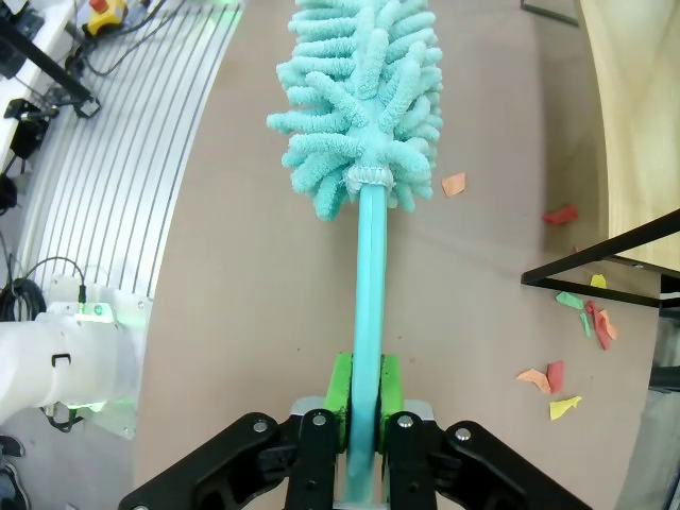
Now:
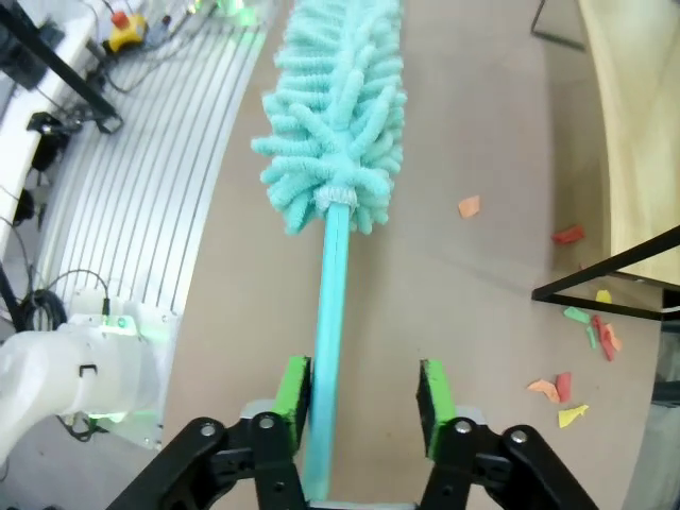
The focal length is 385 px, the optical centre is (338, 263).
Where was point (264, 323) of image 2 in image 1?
[236, 309]
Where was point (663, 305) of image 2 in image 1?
[661, 291]
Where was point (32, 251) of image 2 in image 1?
[11, 239]
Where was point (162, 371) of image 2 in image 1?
[139, 359]
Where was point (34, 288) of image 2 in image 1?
[14, 277]
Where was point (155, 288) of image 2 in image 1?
[131, 274]
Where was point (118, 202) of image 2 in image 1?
[95, 187]
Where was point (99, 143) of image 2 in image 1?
[77, 128]
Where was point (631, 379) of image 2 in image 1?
[627, 369]
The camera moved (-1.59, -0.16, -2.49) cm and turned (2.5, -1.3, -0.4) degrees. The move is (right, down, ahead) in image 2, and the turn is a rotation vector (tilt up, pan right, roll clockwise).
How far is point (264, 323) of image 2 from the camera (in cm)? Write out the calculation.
In image 1: (236, 309)
Lens distortion: small
Corrected for the turn = (236, 309) rotated by (-2.5, 1.3, 0.4) degrees = (244, 325)
Parallax in x = 244 − 264 = -20 px
Pixels from centre = 244 − 338 = -94 px
Depth = (focal length × move right − pixels from centre × move ahead) / parallax = (385 × (-1.59) − (-94) × (-2.49)) / (-20) = (-612.15 − 234.06) / (-20) = -846.21 / (-20) = 42.3 cm
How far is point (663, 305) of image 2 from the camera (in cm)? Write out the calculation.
In image 1: (661, 291)
Lens distortion: too large to triangulate
Depth by eye ≈ 36.7 cm
